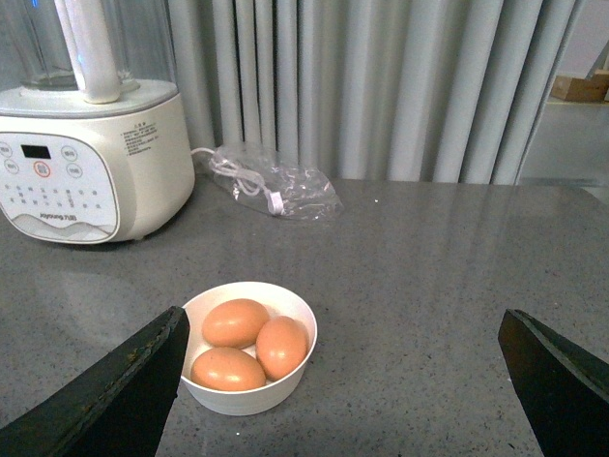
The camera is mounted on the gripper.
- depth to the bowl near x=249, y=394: 258 millimetres
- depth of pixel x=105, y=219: 435 millimetres
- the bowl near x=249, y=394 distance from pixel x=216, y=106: 528 millimetres
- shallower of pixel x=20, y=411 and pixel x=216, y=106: pixel x=20, y=411
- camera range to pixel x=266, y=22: 562 millimetres
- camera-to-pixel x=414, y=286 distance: 428 millimetres
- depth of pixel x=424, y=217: 575 millimetres
